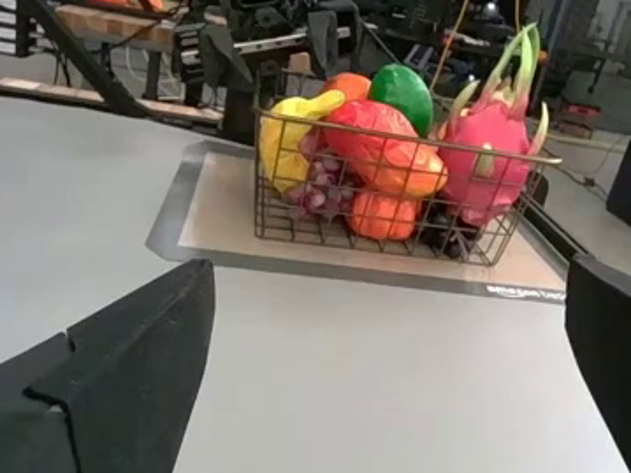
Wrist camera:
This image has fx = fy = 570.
(1) Sideways, where's the pink dragon fruit @ (x=485, y=183) compared to the fingertips, in m? Count right as positive.
Solution: +0.108
(2) What's the approach-axis offset to the pink dragon fruit @ (x=485, y=183) from the fingertips, in m?
Solution: 0.374
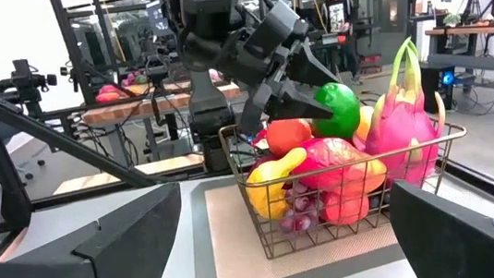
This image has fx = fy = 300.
(3) Sideways, where's the pink dragon fruit @ (x=403, y=129) compared to the fingertips, in m? Use signs: + is right.
Solution: +0.153
(4) What's the approach-axis offset to the pink dragon fruit @ (x=403, y=129) from the fingertips, in m?
Solution: 0.239
